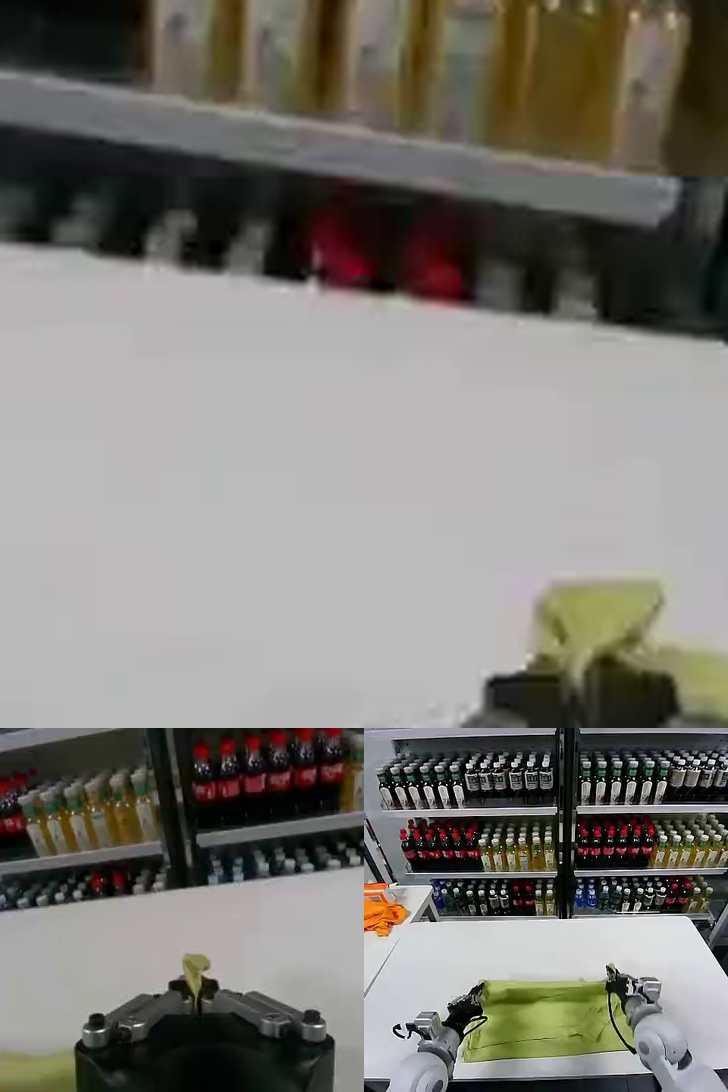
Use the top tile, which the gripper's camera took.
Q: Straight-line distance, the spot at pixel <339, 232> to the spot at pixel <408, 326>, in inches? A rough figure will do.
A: That's roughly 25 in.
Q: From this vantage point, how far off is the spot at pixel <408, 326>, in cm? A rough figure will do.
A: Its depth is about 56 cm.
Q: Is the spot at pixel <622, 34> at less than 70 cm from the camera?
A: no
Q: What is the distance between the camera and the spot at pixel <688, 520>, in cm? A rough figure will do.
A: It's roughly 45 cm from the lens.
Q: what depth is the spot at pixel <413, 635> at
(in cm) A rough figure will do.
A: About 37 cm.
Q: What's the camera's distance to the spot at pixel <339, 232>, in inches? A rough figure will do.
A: 46 in or so.
